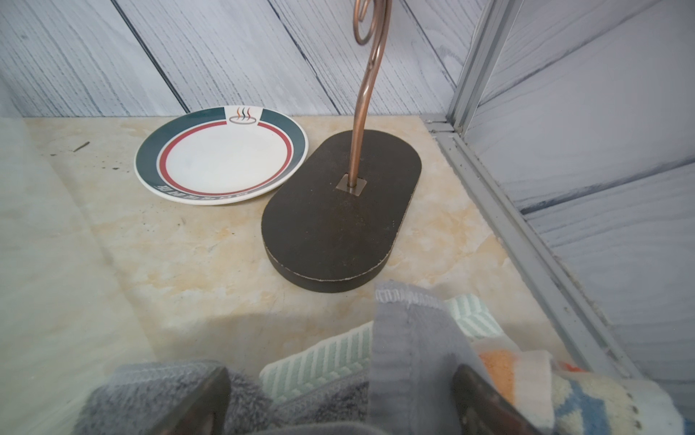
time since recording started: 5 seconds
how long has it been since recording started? 5 seconds
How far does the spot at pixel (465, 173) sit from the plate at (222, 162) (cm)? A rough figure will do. 27
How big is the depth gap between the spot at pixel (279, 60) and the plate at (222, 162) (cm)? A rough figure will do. 7
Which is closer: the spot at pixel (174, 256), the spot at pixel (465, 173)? spot at pixel (174, 256)
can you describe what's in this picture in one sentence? a white plate with a dark green and red rim sits next to a dark oval base holding a bent copper-colored rod, with several towels or cloths in front on a beige marbled surface.
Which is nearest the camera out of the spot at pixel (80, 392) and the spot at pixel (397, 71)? spot at pixel (80, 392)
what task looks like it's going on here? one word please tidying
